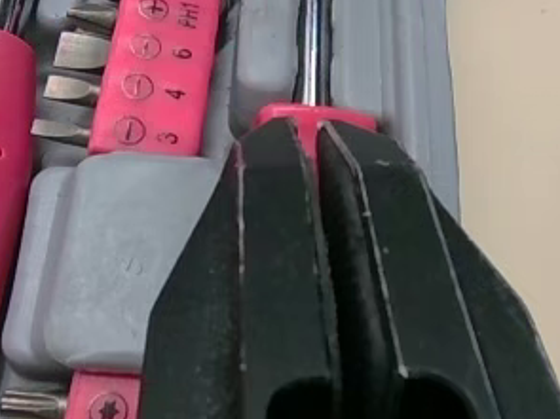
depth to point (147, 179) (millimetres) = 100
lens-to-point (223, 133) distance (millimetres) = 115
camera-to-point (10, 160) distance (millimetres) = 101
